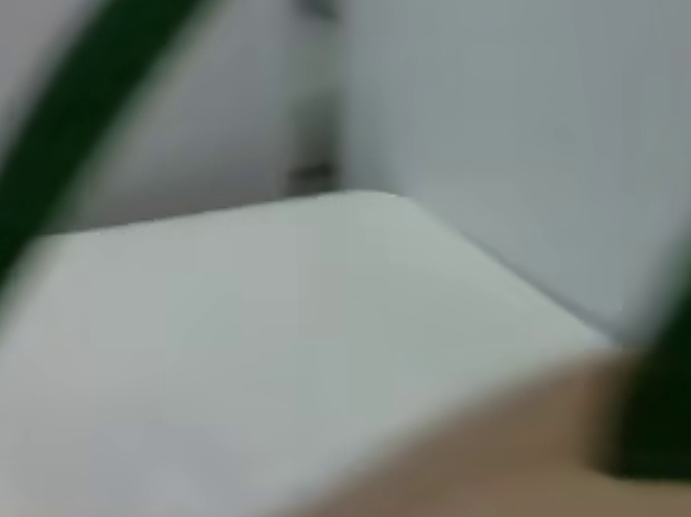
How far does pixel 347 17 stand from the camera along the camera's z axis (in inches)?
33.90

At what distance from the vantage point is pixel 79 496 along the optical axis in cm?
52.3

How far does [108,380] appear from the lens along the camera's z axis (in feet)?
1.988

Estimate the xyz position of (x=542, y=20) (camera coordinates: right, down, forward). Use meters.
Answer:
(0.093, -0.113, 0.673)

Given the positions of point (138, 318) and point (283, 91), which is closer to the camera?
point (138, 318)

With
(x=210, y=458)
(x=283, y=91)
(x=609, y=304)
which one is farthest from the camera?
(x=283, y=91)

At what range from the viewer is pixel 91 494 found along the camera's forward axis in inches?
20.61

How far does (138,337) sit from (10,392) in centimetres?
6.9

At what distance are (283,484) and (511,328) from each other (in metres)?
0.165

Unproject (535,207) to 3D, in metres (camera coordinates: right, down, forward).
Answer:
(0.093, -0.025, 0.700)

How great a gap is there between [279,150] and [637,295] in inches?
11.27

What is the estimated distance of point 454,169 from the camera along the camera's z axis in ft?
2.519

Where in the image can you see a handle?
(79, 110)

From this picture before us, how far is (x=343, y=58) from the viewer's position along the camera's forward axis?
2.862 feet

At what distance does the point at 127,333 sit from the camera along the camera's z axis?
648mm

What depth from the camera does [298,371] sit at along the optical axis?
2.014 feet

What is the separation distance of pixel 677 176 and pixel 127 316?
10.05 inches

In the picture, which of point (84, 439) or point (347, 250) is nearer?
point (84, 439)
